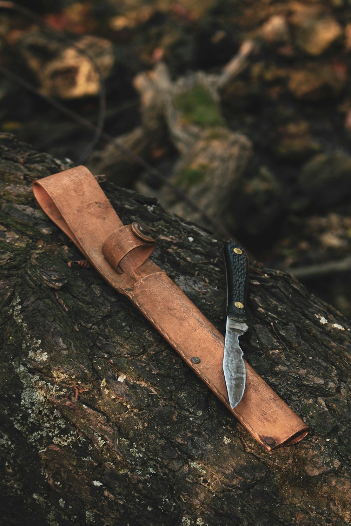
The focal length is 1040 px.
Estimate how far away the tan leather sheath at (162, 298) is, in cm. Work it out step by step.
Edge pixels: (51, 174), (300, 438)
Actual size across the line of sight ~ 35.5 cm
Apparent size = sqrt((300 - 51)**2 + (438 - 174)**2) = 363 px
Distance = focal length * actual size / apparent size = 1040 * 35.5 / 363 = 101.7 cm
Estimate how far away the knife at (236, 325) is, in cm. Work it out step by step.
Edge pixels: (234, 242), (234, 409)
Actual size across the line of sight ~ 16.2 cm
Apparent size = 409 - 242 = 167 px
Distance = focal length * actual size / apparent size = 1040 * 16.2 / 167 = 100.9 cm
